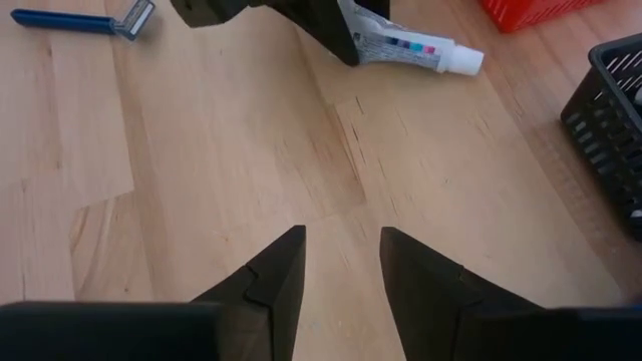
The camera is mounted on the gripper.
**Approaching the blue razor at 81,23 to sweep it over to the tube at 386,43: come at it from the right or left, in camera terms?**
Left.

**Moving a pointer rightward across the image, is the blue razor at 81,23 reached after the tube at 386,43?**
No.

